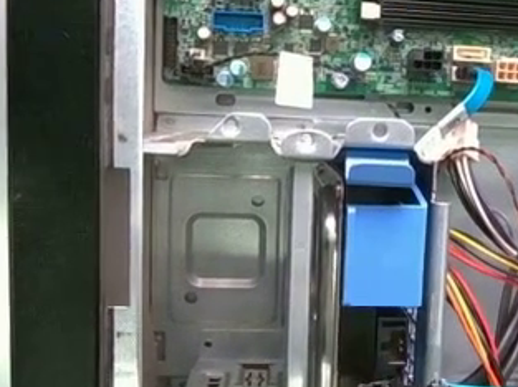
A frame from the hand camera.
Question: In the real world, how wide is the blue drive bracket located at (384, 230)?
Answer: 2.1 centimetres

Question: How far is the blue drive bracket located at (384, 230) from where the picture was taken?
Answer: 16.7 centimetres

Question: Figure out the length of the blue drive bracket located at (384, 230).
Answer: 4.0 centimetres

